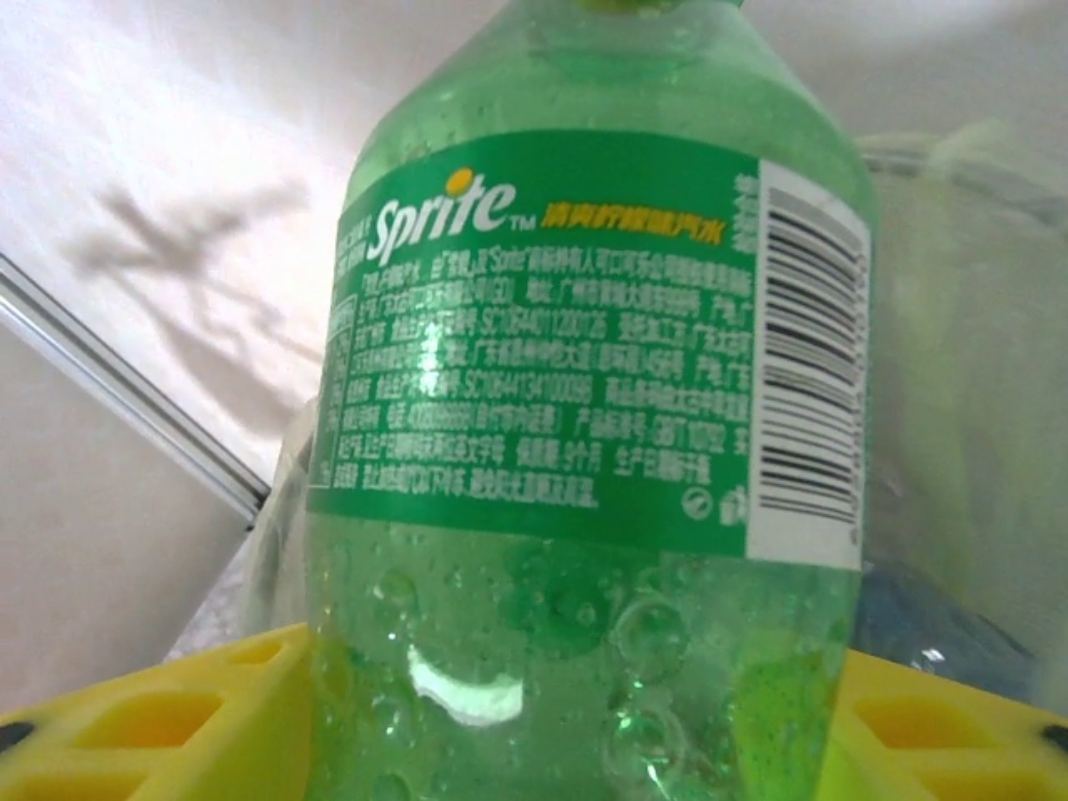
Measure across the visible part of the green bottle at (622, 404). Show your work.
True size ≈ 6.1 cm
Endpoints: (323, 393), (863, 413)
Apparent size = √((863 - 323)² + (413 - 393)²) = 540 px
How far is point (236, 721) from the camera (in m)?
0.064
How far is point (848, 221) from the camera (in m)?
0.071
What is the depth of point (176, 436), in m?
0.757
